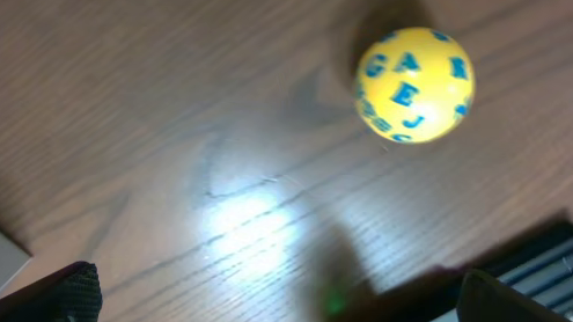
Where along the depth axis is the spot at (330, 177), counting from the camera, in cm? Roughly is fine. Maybe 27 centimetres.
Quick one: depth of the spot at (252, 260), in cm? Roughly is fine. About 29 centimetres.
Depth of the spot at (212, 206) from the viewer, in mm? Maybe 273 millimetres.
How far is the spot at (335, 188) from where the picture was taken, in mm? It's roughly 276 millimetres from the lens.
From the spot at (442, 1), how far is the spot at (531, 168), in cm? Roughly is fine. approx 14 centimetres
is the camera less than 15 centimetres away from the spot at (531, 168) no
